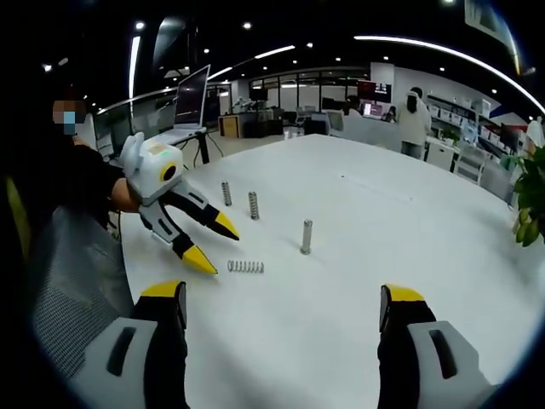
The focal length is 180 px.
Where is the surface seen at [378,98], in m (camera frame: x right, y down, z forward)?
(1.704, -1.895, 2.349)

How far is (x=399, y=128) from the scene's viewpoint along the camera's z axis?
104.3cm

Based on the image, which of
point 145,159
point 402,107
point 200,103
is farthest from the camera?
point 402,107

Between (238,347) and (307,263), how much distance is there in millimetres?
153

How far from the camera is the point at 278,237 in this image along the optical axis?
0.306 m

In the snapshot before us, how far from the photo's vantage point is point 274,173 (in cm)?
54.9

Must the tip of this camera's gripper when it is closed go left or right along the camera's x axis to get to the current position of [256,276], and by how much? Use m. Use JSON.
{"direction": "left", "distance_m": 0.036}

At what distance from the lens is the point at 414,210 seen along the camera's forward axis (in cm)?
35.5

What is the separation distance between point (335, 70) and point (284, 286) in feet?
21.541

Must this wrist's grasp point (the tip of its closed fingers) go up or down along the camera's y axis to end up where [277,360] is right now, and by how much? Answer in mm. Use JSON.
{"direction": "down", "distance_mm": 96}

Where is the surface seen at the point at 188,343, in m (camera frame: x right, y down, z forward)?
(-0.106, 0.157, 0.144)

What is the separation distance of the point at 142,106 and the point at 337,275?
21.855 ft

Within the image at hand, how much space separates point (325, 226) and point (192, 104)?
642 millimetres

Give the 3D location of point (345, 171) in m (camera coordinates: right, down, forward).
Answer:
(0.215, -0.120, 0.558)

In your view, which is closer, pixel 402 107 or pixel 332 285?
pixel 332 285

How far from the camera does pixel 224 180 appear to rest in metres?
0.521

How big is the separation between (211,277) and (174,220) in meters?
0.198

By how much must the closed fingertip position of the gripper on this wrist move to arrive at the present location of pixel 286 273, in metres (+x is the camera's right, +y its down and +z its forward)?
(0.005, 0.029, 0.116)

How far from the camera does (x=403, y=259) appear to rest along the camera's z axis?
0.240 meters

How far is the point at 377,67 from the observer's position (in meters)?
3.571

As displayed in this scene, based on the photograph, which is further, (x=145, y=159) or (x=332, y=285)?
(x=332, y=285)

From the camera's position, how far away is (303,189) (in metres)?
0.454

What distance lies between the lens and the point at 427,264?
0.219 meters

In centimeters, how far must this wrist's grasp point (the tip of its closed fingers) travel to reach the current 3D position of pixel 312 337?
9.3

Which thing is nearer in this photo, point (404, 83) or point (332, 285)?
point (332, 285)

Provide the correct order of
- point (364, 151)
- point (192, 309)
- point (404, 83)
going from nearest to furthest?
point (192, 309) < point (364, 151) < point (404, 83)

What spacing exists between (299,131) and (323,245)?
17.219ft
